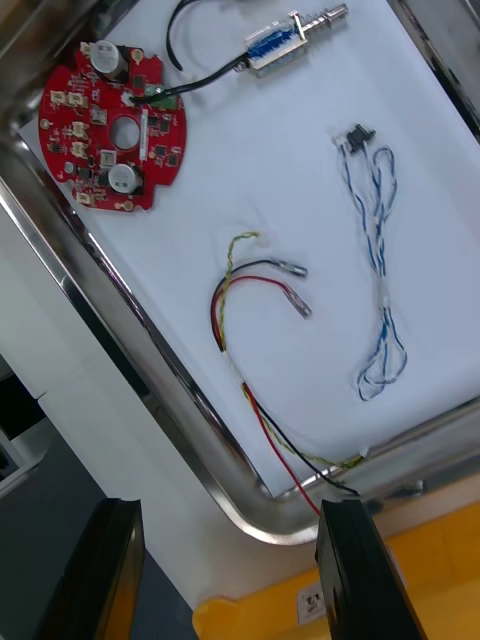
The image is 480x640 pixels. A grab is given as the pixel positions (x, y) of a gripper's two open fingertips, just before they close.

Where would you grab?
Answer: [[37, 121], [157, 184]]

